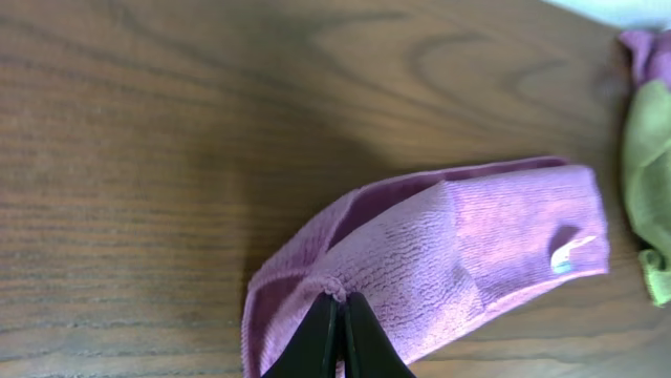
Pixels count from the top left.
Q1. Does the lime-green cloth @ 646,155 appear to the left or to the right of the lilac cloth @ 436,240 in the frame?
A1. right

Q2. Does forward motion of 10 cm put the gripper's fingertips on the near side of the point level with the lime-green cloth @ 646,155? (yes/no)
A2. yes

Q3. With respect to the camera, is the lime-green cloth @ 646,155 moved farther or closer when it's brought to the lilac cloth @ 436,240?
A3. closer

